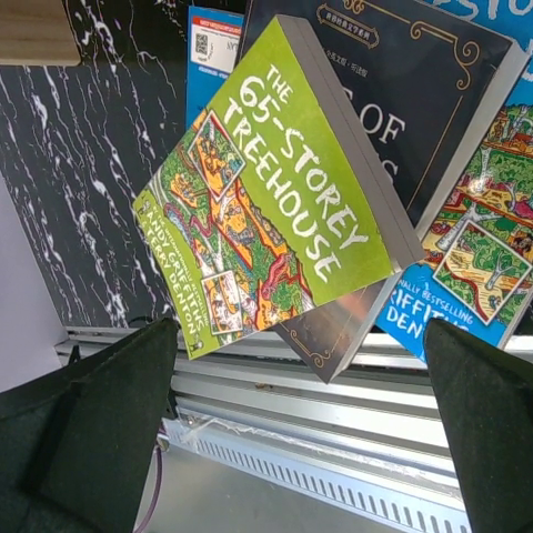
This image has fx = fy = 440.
If a horizontal line sweeps up the photo from its bottom edge, which would it touch first, the lime book at <279, 212> or the dark book at <422, 100>? Return JSON.
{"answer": "the lime book"}
Once the image is turned upside down by a half-turn rotation, is the dark book at <422, 100> on the right or left of the lime book at <279, 212>? Return JSON.
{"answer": "left"}
If a tool sits on the left side of the blue book at <522, 222> in the camera's view and pushes it sideways, will the blue book at <522, 222> move away from the gripper? Return JSON.
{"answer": "yes"}
In a swap of the blue book at <522, 222> and the lime book at <279, 212>, is the blue book at <522, 222>'s trip across the image toward the right or left? Return JSON.
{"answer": "left"}
With x growing to the right, is centre_x minus the dark book at <422, 100>'s x greater than zero? Return JSON.
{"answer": "no"}
